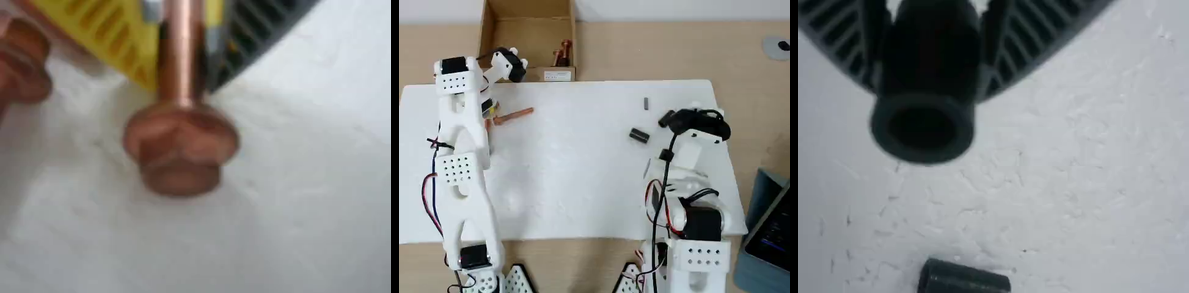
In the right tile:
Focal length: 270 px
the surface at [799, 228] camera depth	27 centimeters.
